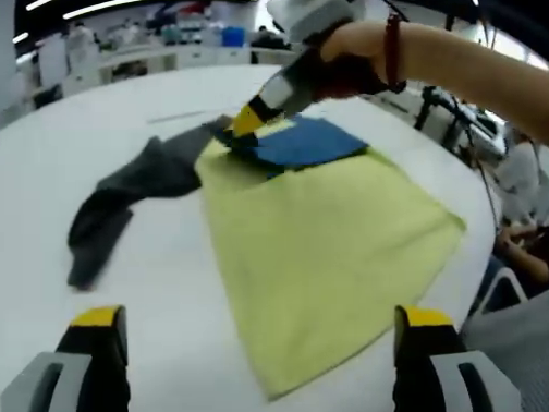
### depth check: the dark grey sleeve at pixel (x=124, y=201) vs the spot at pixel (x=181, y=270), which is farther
The dark grey sleeve at pixel (x=124, y=201)

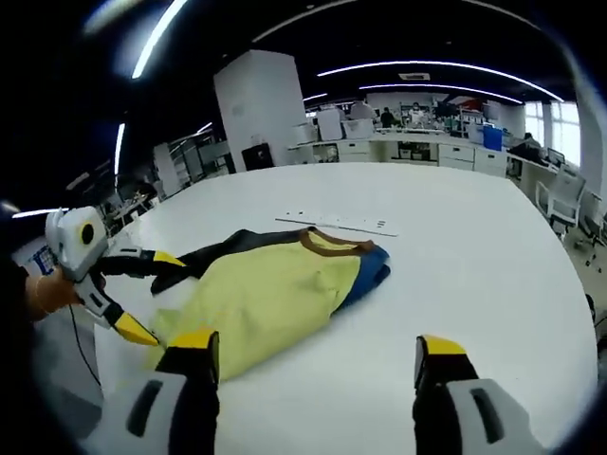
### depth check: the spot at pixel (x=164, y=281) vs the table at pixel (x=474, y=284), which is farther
The spot at pixel (x=164, y=281)

